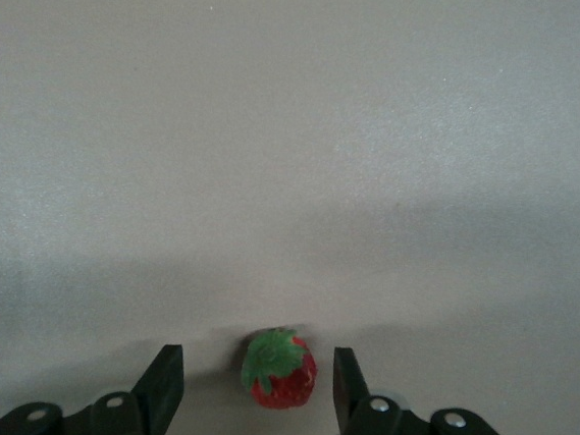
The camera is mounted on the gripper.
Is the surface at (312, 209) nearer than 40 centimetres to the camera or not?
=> yes
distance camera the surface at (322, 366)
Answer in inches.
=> 7.1 inches
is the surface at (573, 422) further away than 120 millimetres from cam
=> yes
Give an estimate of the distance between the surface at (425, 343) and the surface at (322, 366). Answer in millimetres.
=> 50 millimetres
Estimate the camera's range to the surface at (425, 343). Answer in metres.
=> 0.184 metres
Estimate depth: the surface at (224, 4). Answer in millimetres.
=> 176 millimetres
